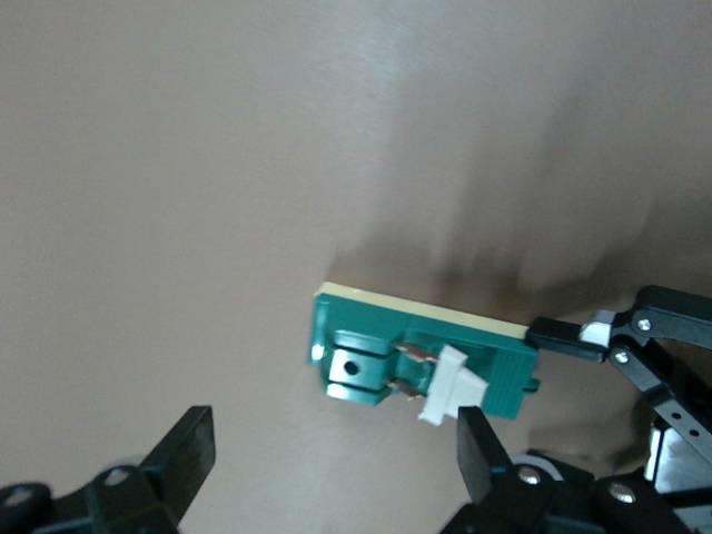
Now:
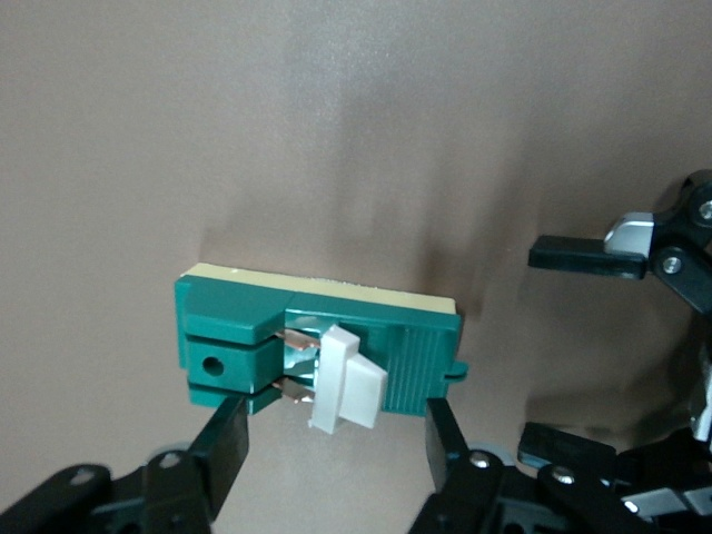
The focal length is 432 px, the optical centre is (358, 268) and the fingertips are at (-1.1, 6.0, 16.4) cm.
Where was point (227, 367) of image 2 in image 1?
[361, 370]
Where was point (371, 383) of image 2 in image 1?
[474, 390]
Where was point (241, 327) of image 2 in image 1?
[378, 341]
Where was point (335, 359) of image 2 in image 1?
[449, 371]
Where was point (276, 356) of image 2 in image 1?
[394, 363]
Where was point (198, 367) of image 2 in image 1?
[339, 369]
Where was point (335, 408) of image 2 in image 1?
[443, 407]
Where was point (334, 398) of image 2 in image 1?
[443, 399]
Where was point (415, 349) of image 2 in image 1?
[503, 367]
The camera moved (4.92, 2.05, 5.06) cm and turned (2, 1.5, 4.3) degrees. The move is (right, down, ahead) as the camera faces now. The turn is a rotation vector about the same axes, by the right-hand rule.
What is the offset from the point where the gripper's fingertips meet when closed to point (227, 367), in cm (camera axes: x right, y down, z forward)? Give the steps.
Same point in image 1: (361, 370)
Lens distortion: small
With the camera's turn undone = (361, 370) rotated by (-2, -1.5, -4.3) degrees = (358, 386)
Parallax in x = 358 − 227 = 131 px
Pixels from centre = 358 − 358 = 0 px
Depth = (focal length × move right − pixels from centre × move ahead) / parallax = (432 × 4.92 − 0 × 5.06) / 131 = (2125.44 − 0) / 131 = 2125.44 / 131 = 16.2 cm
Right of the camera = (x − centre x) × depth / focal length = (227 − 358) × 16.2 / 432 = -4.9 cm
Down from the camera = (y − centre y) × depth / focal length = (367 − 268) × 16.2 / 432 = 3.7 cm
Offset = (right, down, depth) − fingertips = (-4.9, 3.7, 16.2) − (-1.1, 6.0, 16.4) = (-3.8, -2.3, -0.2) cm
Would closing now pinch that exact spot? no
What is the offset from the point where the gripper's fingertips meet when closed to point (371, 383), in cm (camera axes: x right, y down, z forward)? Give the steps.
Same point in image 1: (474, 390)
Lens distortion: small
With the camera's turn undone = (474, 390) rotated by (-2, -1.5, -4.3) degrees = (472, 397)
Parallax in x = 472 − 371 = 101 px
Pixels from centre = 472 − 358 = 114 px
Depth = (focal length × move right − pixels from centre × move ahead) / parallax = (432 × 4.92 − 114 × 5.06) / 101 = (2125.44 − 576.84) / 101 = 1548.6 / 101 = 15.3 cm
Right of the camera = (x − centre x) × depth / focal length = (371 − 358) × 15.3 / 432 = 0.5 cm
Down from the camera = (y − centre y) × depth / focal length = (383 − 268) × 15.3 / 432 = 4.1 cm
Offset = (right, down, depth) − fingertips = (0.5, 4.1, 15.3) − (-1.1, 6.0, 16.4) = (1.6, -1.9, -1.1) cm
Would closing now pinch that exact spot? no
